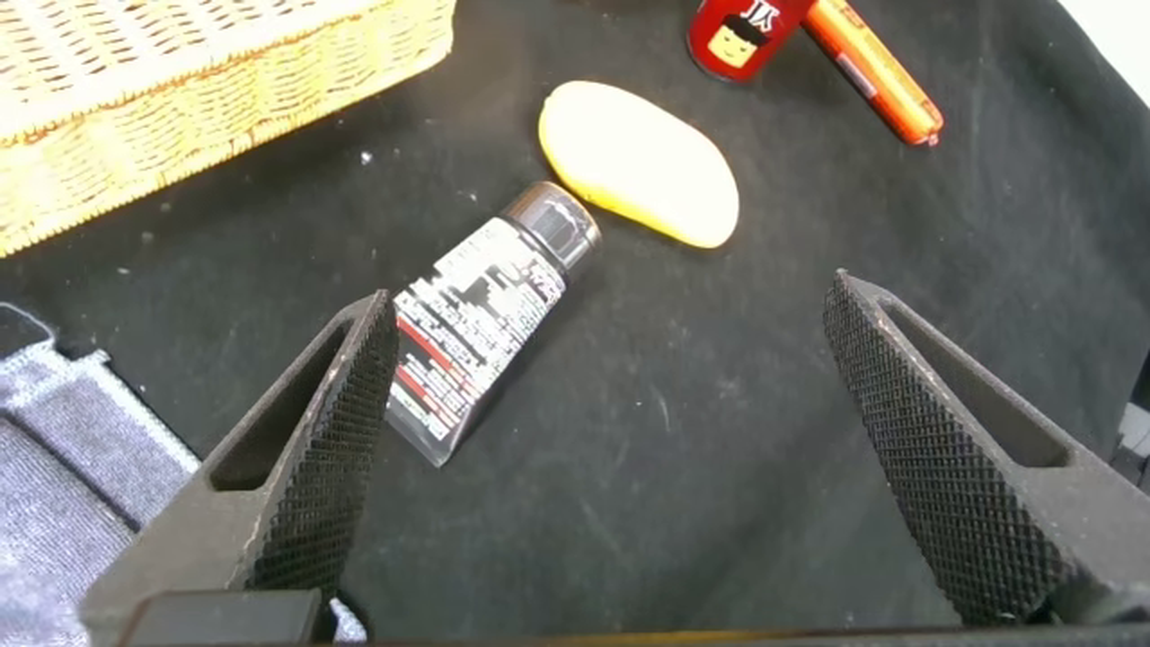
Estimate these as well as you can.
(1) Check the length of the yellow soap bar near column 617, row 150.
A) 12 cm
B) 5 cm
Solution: A)
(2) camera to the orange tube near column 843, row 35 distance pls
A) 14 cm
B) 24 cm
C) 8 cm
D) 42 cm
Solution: D)
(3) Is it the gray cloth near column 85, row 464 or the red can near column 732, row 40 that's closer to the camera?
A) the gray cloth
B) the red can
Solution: A)
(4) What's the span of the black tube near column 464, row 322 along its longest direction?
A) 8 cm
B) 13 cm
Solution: B)
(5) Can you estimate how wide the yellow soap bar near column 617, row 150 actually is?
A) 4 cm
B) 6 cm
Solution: B)
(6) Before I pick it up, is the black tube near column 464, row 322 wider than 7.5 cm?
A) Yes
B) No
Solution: B)
